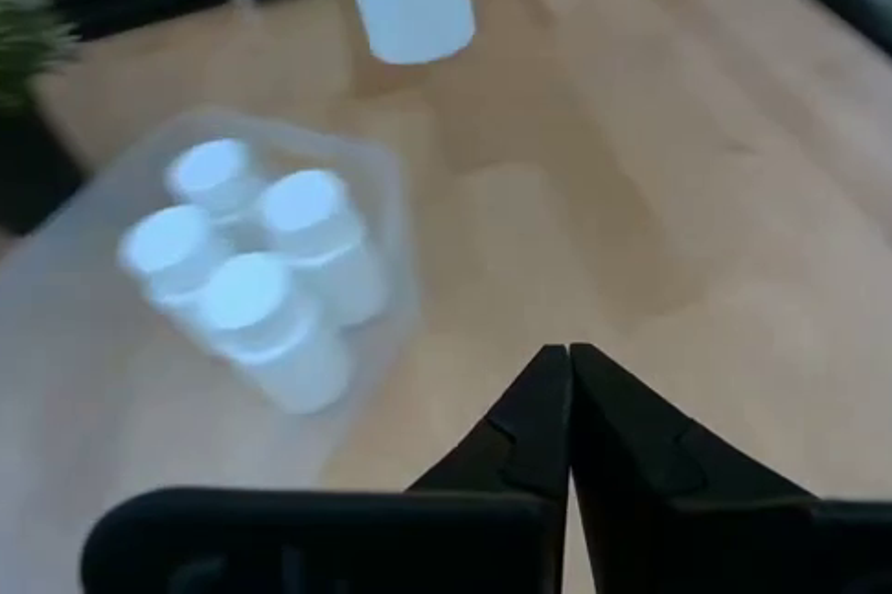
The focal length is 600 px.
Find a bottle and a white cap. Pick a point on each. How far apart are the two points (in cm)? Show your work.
Bottle: at (317, 234), depth ≈ 24.8 cm
White cap: at (175, 251), depth ≈ 24.4 cm
Gap in the image plane ≈ 5.8 cm
Depth gap = 24.8 − 24.4 = 0.4 cm
Total distance = √(gap in the image plane² + depth gap²) = √(5.8² + 0.4²) = 5.8 cm
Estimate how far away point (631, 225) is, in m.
0.31
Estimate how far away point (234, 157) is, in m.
0.28
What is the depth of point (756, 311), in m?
0.27
